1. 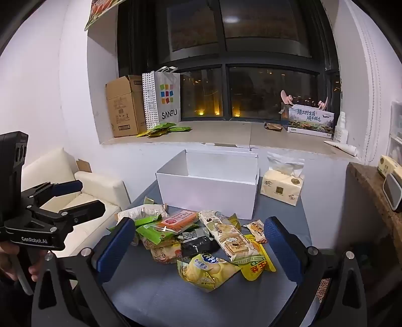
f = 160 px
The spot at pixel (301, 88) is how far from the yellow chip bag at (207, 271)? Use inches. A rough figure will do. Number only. 45
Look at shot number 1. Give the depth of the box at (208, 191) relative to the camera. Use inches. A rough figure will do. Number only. 16
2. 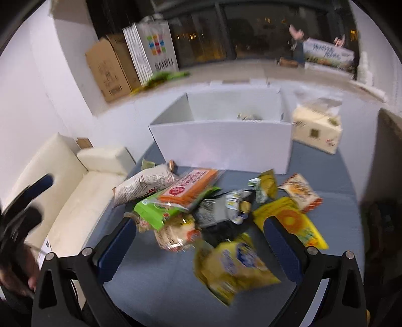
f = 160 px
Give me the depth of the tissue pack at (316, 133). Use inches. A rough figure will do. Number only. 11
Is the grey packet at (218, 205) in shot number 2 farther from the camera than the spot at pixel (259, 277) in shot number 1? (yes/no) No.
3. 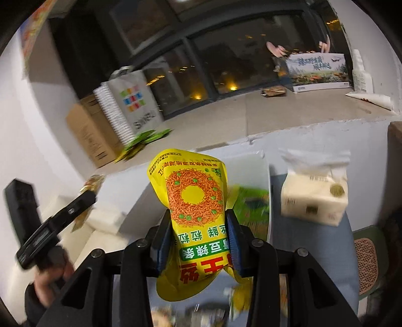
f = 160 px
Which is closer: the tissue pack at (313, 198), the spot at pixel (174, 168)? spot at pixel (174, 168)
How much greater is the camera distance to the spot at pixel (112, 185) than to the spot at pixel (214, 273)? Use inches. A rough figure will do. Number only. 22
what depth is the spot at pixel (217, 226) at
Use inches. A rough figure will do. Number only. 4
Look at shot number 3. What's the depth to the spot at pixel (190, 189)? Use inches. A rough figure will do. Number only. 4
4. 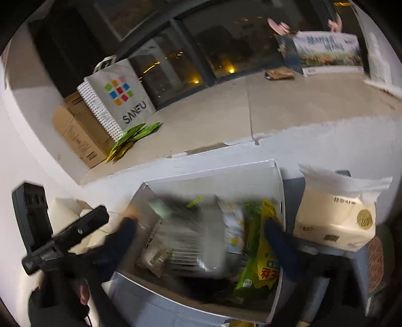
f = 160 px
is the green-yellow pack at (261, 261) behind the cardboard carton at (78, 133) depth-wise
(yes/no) No.
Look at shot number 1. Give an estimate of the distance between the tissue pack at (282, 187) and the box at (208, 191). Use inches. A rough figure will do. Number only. 9
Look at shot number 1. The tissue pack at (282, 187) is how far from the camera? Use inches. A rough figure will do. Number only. 16
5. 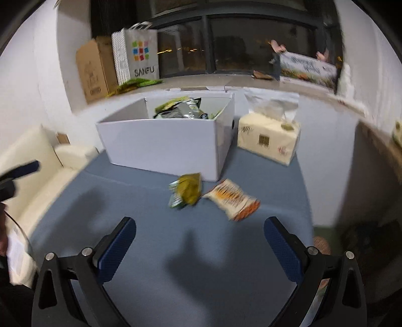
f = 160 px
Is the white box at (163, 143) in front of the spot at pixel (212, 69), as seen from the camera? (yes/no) Yes.
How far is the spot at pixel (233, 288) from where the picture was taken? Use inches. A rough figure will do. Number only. 6
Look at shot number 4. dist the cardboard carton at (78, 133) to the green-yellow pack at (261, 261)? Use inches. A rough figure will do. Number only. 33
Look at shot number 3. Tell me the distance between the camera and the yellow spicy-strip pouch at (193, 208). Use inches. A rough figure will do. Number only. 4
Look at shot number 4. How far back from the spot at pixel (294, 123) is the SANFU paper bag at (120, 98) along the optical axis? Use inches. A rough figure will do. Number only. 16
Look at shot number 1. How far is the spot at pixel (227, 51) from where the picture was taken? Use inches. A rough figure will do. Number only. 31
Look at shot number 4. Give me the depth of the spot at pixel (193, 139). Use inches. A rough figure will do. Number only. 14
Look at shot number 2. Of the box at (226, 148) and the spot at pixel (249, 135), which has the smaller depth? spot at pixel (249, 135)
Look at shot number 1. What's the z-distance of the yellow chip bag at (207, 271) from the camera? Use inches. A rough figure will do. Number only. 9
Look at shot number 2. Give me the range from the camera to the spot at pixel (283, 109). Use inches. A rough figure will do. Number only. 12
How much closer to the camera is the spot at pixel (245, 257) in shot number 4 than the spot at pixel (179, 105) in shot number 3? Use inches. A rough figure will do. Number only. 29
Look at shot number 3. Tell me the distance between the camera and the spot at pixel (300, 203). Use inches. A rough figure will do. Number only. 9
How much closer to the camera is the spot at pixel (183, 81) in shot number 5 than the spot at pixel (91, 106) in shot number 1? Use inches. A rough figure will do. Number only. 5
